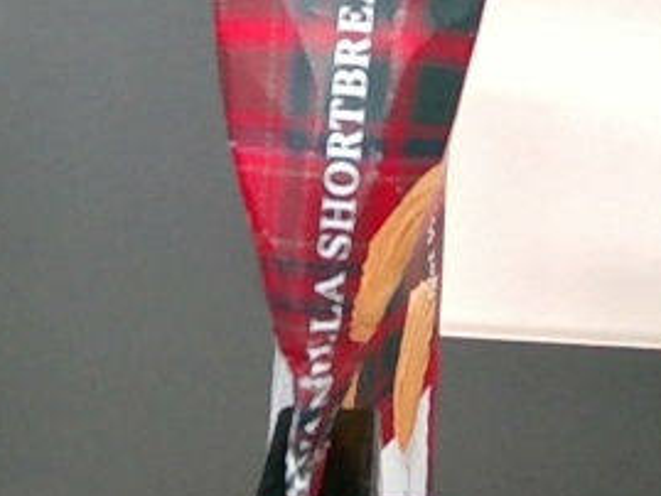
What depth does the camera see the spot at (143, 239) at? No need to be exact. Answer in a sentence.
I'd say 0.56 m.
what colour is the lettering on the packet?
white
Is the spot at (116, 114) out past 0.7 m from the camera?
no
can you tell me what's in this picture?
a red tartan packet of vanilla shortbread is held by a dark gripper, with a grey surface and a pale flat area behind it.
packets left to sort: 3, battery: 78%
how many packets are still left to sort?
there are 3 packets left to sort.
how far is the spot at (119, 332) from the spot seen at (347, 109) in real life
No need to be exact. Answer in a sentence.
They're about 0.48 m apart.
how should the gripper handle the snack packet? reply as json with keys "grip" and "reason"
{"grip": "gentle, near one end", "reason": "the wrapper is flexible and what's inside could crumble if squeezed hard"}
Out of the spot at (504, 234) and the spot seen at (347, 109), which is closer in? Answer in a sentence.
The spot seen at (347, 109) sits closer.
